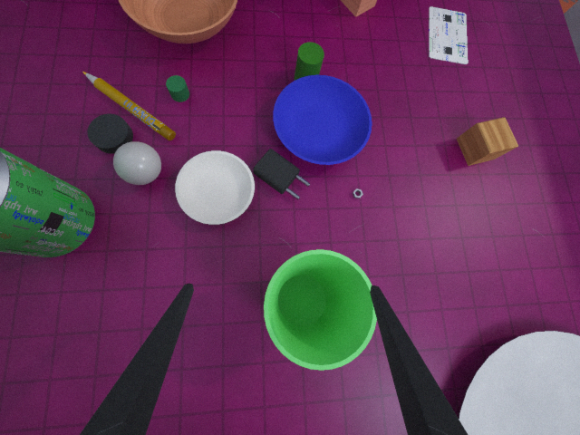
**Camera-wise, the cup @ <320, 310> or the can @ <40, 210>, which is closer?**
The can.

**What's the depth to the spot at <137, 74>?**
13.2 in.

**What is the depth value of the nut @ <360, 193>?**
12.8 in.

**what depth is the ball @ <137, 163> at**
10.6 in.

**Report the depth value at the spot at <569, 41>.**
16.2 in.

